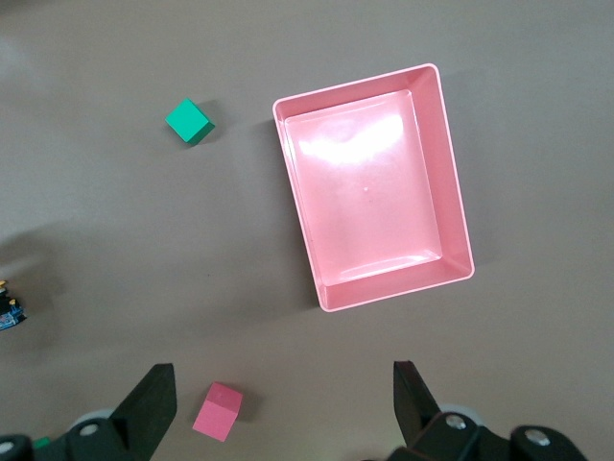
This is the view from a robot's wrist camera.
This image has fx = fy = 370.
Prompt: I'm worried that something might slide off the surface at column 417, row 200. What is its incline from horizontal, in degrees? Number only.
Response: 1

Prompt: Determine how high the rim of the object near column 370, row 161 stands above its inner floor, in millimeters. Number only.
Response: 90

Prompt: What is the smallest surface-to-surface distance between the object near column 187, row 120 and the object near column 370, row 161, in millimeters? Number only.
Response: 101

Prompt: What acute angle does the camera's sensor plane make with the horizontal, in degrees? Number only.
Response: 8

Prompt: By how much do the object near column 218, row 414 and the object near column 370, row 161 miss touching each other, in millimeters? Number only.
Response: 238

